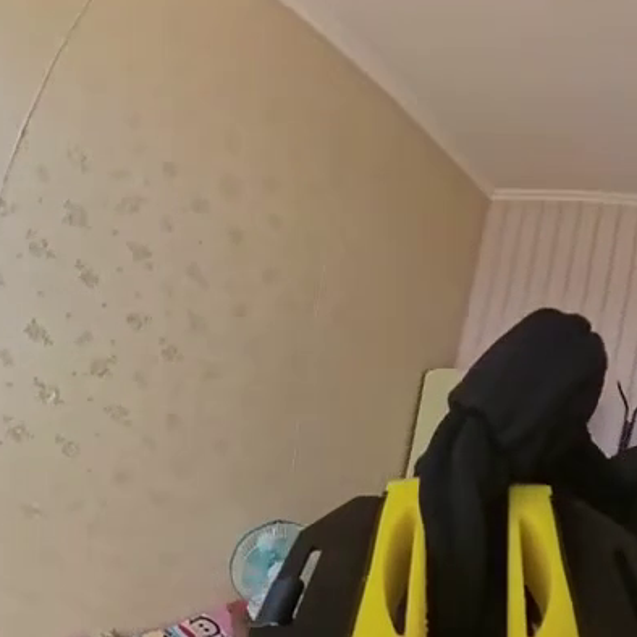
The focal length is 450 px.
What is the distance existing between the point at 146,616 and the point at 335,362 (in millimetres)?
1450

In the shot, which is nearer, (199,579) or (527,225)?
(199,579)

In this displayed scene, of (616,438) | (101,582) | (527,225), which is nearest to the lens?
(101,582)

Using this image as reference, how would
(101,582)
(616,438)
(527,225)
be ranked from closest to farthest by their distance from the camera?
1. (101,582)
2. (616,438)
3. (527,225)

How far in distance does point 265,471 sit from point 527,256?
2.100 metres

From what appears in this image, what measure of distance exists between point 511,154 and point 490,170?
260 millimetres

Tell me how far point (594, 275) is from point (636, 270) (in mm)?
264

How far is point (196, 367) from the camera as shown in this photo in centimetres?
183.9

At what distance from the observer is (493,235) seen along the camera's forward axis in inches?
120.14

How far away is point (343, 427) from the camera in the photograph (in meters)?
2.363

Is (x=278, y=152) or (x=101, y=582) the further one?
(x=278, y=152)

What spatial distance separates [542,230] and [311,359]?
175.6 cm

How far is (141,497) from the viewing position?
164.9 cm

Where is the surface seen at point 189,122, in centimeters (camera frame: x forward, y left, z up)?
(179.2, 52.9, 77.9)

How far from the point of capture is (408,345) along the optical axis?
268.3cm

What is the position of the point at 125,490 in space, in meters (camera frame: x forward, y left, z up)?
(1.610, 0.757, -0.571)

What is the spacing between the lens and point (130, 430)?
164.8cm

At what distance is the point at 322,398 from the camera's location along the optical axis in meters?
2.275

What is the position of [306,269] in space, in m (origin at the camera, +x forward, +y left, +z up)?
(2.196, 0.061, 0.227)

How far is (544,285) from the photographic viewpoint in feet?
8.834

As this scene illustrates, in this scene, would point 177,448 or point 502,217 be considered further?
point 502,217

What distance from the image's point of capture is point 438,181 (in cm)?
281.1

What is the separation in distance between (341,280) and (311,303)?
0.225 m
